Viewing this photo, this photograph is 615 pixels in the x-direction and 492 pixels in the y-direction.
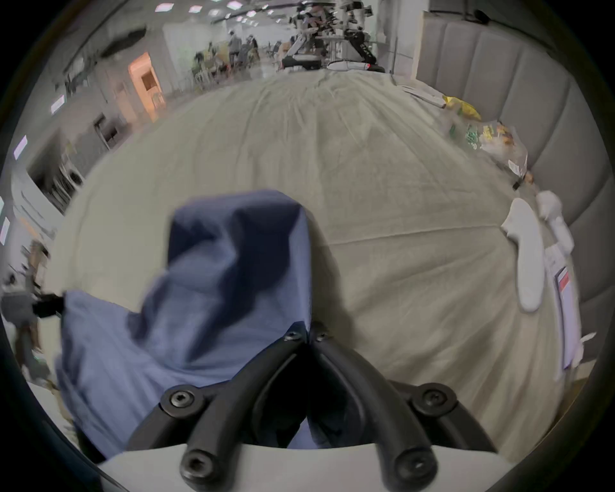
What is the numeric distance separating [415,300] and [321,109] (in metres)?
0.32

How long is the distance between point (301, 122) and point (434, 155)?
0.20 m

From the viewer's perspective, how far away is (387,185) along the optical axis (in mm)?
163

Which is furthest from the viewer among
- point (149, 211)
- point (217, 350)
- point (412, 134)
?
point (412, 134)

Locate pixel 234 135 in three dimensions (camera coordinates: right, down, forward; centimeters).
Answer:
(-11.4, -17.2, 23.6)

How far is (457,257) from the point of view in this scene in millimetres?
123

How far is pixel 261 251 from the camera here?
13.5 cm

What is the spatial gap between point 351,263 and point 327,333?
5.8 centimetres

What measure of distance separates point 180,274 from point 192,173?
0.518 feet

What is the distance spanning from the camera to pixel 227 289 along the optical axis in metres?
0.12

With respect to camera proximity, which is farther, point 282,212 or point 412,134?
point 412,134

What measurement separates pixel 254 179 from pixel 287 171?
1.46 inches

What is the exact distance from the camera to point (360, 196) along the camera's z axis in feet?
0.52

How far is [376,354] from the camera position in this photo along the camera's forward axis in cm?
10.0

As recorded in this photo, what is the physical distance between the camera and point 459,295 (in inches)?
4.28

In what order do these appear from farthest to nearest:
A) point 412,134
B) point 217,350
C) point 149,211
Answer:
point 412,134 → point 149,211 → point 217,350

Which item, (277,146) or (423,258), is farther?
(277,146)

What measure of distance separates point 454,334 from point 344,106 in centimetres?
36.1

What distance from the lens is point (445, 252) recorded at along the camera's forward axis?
0.415ft

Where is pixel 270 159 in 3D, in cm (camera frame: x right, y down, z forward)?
(-4.3, -10.1, 19.5)

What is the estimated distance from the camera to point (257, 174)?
18.4 cm

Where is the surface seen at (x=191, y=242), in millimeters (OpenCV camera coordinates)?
(-97, -3, 132)

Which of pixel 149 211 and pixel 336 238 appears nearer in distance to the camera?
pixel 336 238
